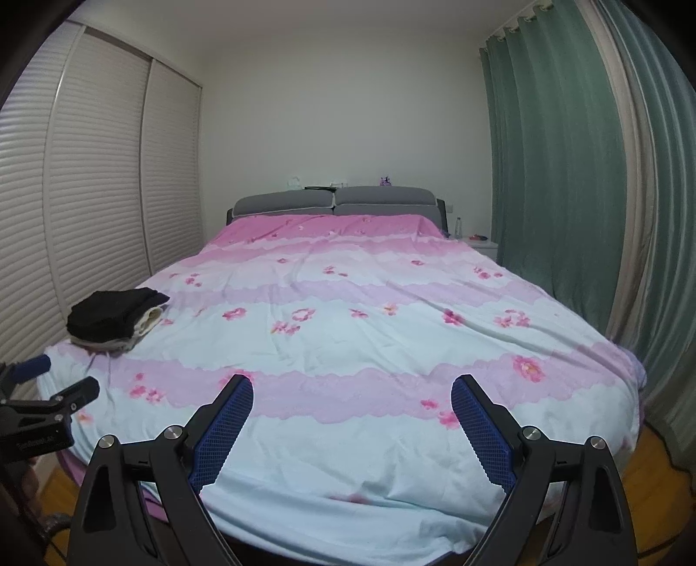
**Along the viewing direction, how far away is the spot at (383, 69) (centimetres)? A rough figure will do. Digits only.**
190

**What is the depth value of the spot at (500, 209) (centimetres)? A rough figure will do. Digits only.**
209

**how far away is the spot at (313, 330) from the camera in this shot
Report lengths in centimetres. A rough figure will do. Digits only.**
60

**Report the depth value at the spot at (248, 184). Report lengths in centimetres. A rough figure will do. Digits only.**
228

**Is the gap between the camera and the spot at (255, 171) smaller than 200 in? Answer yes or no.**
yes

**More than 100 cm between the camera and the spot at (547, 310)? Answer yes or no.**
no

